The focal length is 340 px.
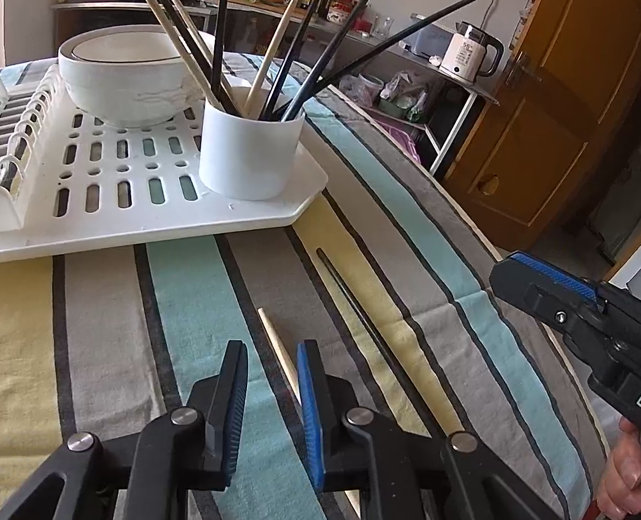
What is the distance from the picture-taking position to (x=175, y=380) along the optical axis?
0.471 feet

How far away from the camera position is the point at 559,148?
1358 millimetres

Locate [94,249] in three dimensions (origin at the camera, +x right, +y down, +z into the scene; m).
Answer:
(-0.133, -0.007, 0.172)

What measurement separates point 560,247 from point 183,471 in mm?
2980

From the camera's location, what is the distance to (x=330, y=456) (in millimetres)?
69

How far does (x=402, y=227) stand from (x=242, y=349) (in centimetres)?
21.7

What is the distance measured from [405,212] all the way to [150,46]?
0.30 metres

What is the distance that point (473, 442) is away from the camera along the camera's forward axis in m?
0.07

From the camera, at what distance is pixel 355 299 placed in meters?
0.22

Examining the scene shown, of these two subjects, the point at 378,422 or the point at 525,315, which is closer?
the point at 378,422

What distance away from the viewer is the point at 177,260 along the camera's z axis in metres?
0.19

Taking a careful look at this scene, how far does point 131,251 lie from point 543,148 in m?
1.80

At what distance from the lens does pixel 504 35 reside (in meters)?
1.30

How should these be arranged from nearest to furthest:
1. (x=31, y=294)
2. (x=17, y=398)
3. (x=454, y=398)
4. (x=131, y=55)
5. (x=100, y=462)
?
(x=100, y=462) → (x=17, y=398) → (x=31, y=294) → (x=454, y=398) → (x=131, y=55)

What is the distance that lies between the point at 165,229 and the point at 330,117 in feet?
1.00

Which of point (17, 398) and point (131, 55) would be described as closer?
point (17, 398)

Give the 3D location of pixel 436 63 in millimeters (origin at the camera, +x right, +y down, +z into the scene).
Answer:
(493, -785, 1168)

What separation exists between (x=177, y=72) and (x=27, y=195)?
0.471 feet

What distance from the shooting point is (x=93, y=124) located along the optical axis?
248 mm

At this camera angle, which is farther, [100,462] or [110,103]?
[110,103]

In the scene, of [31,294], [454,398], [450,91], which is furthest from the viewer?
[450,91]

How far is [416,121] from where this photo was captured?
5.055ft

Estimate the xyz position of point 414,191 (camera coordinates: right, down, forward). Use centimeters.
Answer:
(10.1, -7.2, 35.2)
